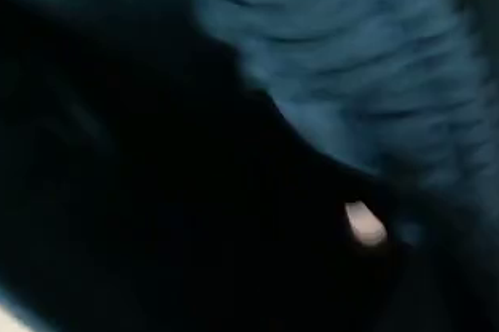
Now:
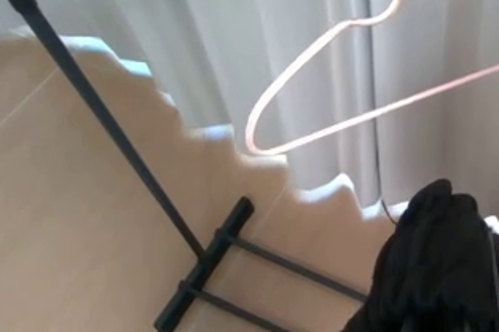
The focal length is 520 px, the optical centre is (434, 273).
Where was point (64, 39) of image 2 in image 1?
out of view
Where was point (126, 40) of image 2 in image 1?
out of view
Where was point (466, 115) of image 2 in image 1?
out of view
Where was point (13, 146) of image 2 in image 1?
out of view
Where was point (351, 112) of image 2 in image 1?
out of view
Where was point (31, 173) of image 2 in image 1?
out of view
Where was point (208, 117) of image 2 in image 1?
out of view
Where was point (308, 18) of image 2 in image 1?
out of view
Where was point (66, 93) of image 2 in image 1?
out of view
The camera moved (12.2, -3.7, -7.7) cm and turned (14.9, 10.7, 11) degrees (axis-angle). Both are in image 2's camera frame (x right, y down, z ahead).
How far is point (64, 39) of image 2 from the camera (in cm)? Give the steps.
Match in image 1: out of view, so can't triangulate
Estimated depth ≈ 150.6 cm
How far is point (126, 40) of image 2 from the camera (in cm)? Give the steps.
Match in image 1: out of view, so can't triangulate
Estimated depth ≈ 134.7 cm
